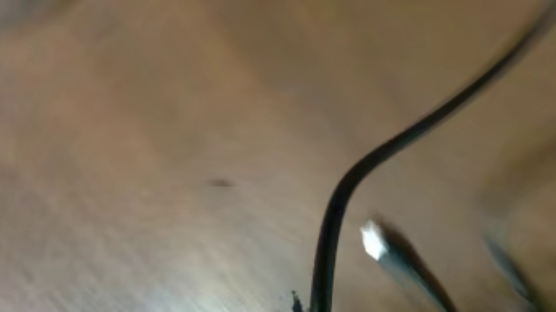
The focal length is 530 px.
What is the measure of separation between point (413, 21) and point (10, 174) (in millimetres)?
166

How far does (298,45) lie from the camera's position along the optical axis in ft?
0.621

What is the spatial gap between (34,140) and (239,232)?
86 millimetres

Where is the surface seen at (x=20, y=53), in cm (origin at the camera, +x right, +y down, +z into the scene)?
(-9.2, -3.7, 19.8)

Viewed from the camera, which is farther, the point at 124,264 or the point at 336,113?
the point at 124,264

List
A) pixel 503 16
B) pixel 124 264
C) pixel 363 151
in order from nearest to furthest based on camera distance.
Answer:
pixel 503 16 → pixel 363 151 → pixel 124 264

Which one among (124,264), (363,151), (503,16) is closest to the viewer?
(503,16)

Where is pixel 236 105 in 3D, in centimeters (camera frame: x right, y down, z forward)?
(-1.5, -1.9, 19.9)

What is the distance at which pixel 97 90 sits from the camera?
0.659 feet

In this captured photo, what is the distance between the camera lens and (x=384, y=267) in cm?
22.1

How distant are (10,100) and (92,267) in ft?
0.249

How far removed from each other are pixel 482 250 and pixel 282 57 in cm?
11.7

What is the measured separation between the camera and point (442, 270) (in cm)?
22.0

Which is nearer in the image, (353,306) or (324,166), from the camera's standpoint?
(324,166)

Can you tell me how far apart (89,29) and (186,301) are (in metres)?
0.119

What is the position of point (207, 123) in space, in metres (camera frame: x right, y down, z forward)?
(-0.026, -0.012, 0.202)

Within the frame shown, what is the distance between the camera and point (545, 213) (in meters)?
0.207

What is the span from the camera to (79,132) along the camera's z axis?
0.680ft

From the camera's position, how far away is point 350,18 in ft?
0.605

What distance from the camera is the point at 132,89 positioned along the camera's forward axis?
0.200 meters

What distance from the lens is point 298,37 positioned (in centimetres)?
18.8

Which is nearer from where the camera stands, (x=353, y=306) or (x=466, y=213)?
(x=466, y=213)
